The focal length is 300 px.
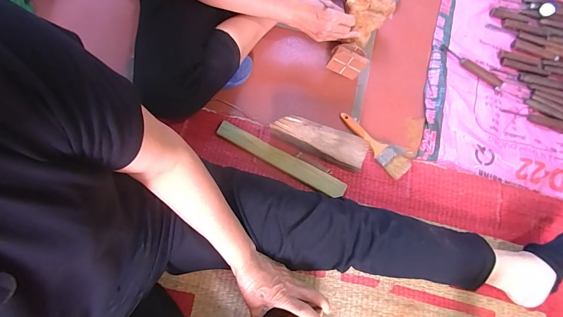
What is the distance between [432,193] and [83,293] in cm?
60.8

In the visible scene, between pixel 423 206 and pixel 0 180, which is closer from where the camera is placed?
pixel 0 180

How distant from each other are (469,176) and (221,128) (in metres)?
0.53

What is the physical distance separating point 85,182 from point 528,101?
0.86m

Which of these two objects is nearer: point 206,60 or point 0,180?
point 0,180

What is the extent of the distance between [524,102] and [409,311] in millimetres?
538

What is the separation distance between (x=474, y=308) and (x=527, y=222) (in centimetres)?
20.6

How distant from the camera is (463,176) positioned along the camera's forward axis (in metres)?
0.63

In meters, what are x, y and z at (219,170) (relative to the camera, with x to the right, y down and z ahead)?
(-0.109, 0.021, 0.525)

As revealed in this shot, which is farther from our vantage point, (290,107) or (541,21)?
(541,21)

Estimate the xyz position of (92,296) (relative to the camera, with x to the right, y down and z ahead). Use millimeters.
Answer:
(-192, 140, 302)

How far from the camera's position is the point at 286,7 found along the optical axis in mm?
608

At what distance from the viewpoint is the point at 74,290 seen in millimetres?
263

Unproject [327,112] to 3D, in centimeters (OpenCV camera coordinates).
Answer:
(10.1, -10.2, 66.4)

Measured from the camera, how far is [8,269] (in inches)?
7.62

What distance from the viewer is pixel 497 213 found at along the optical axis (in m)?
0.61

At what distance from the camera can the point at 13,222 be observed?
0.18 meters

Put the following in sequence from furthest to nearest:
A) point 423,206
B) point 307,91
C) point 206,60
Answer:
point 307,91
point 423,206
point 206,60

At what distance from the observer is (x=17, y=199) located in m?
0.18

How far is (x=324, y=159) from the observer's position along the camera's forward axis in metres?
0.62

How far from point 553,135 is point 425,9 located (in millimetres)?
414

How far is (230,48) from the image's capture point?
23.36 inches

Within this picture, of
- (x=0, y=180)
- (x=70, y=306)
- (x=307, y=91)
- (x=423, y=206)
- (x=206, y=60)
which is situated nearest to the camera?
(x=0, y=180)
